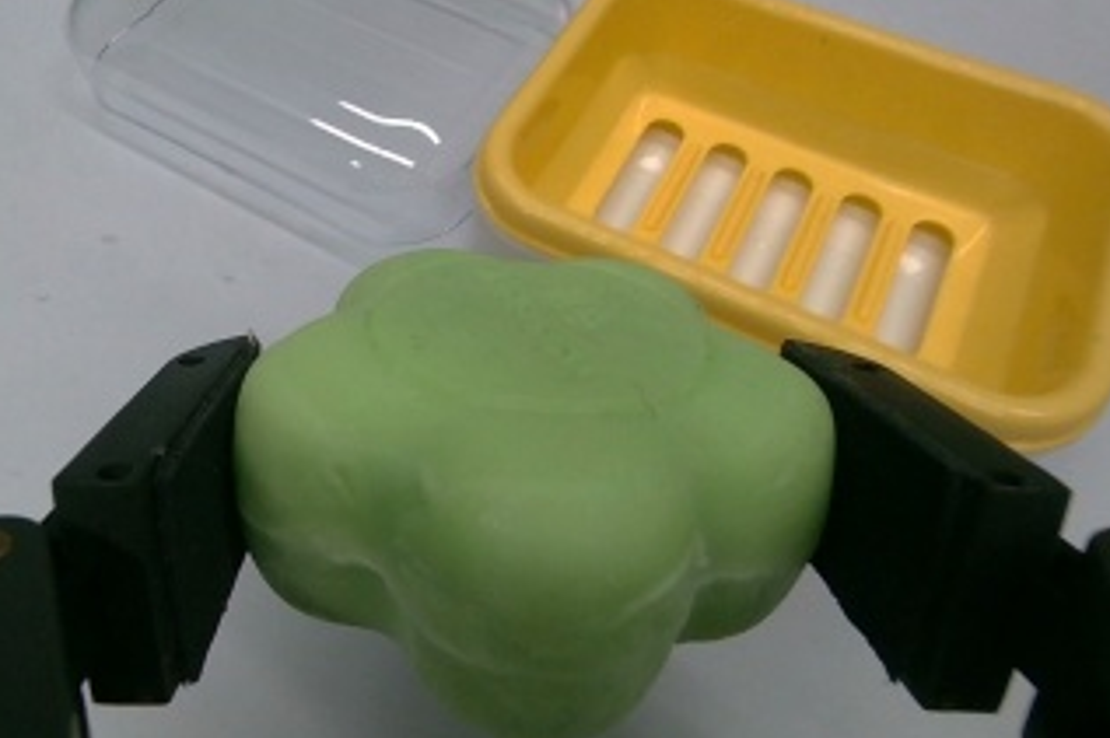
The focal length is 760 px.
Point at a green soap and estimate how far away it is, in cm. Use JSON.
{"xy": [537, 456], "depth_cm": 6.8}
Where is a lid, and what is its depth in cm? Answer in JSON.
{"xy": [309, 68], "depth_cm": 22.7}
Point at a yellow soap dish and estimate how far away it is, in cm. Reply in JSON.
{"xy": [887, 194], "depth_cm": 18.9}
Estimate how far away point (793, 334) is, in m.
0.142
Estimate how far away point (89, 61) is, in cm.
23.1
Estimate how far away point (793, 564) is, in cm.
7.9
